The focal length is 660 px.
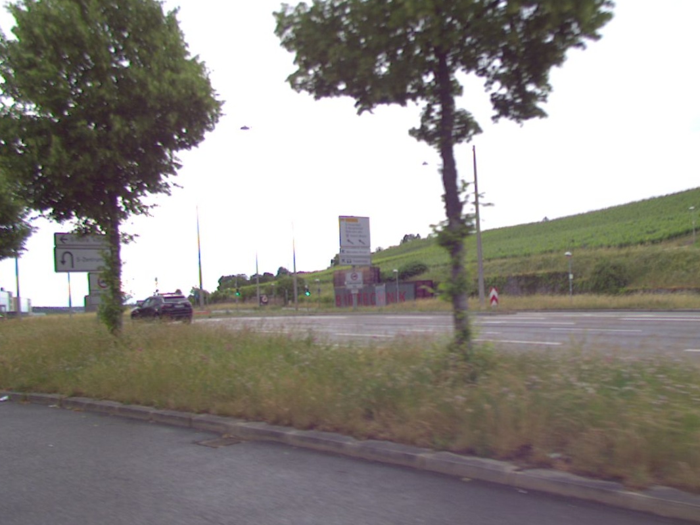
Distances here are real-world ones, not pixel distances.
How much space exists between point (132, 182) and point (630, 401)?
1261 centimetres

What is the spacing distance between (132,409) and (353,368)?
143 inches

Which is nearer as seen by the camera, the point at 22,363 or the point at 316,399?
the point at 316,399

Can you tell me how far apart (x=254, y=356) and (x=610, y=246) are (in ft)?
235

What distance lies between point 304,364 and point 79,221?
917 centimetres

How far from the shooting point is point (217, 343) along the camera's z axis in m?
12.9

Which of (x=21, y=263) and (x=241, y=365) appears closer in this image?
(x=241, y=365)

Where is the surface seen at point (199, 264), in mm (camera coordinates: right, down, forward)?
(-16068, 343, 73731)

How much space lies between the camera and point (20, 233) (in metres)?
27.2

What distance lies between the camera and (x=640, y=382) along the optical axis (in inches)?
239

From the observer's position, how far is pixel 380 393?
314 inches

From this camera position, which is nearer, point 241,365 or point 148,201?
point 241,365

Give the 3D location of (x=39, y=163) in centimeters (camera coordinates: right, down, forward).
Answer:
(-648, -199, 1489)

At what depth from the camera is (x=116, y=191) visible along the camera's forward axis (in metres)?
15.6

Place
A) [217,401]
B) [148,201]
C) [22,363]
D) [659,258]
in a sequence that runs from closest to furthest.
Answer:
[217,401]
[22,363]
[148,201]
[659,258]

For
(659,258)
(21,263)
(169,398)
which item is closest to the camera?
(169,398)

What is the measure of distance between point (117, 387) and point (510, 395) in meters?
7.65

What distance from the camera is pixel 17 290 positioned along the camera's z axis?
3195 inches

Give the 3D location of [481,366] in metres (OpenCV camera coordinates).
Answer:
(1.45, 1.11, 7.02)

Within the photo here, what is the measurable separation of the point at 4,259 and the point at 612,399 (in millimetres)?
26386

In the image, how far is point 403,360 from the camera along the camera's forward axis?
10.5m

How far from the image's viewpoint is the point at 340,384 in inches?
350

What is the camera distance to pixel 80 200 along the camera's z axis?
1603cm
